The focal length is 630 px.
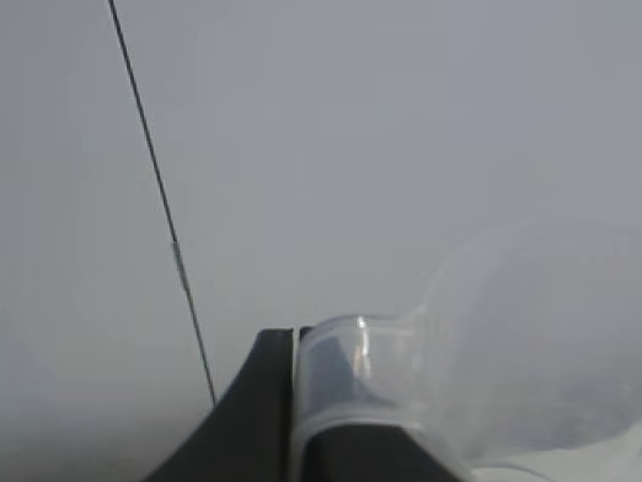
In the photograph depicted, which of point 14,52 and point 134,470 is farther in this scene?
point 134,470

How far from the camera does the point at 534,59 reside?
45.3 centimetres

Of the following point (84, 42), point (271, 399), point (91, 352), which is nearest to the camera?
point (271, 399)

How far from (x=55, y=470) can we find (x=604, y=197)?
1.799ft

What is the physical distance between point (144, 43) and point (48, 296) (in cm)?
23.1

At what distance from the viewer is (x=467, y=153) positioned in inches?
19.09

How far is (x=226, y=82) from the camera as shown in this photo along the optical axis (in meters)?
0.456

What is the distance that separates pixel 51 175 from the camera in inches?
19.02

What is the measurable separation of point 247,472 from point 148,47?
420 mm

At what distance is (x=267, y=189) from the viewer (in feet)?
1.619

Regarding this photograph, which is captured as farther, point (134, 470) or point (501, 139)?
point (134, 470)

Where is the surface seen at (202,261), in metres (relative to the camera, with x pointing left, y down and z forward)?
(0.097, 0.017, 0.517)

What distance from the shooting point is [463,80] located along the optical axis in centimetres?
45.9

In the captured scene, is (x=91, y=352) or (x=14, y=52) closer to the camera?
(x=14, y=52)

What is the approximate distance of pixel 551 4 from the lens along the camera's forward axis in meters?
0.436

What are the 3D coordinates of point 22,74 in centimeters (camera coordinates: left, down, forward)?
(21.3, -11.9, 44.8)

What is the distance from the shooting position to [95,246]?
0.510 meters

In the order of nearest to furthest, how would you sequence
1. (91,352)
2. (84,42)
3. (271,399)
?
(271,399) < (84,42) < (91,352)

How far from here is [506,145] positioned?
1.585ft

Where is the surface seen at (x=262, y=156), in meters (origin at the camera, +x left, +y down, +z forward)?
(0.045, -0.064, 0.482)

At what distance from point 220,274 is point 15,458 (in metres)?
0.284

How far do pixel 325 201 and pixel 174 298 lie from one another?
0.153 metres

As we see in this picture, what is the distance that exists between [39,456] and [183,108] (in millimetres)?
372
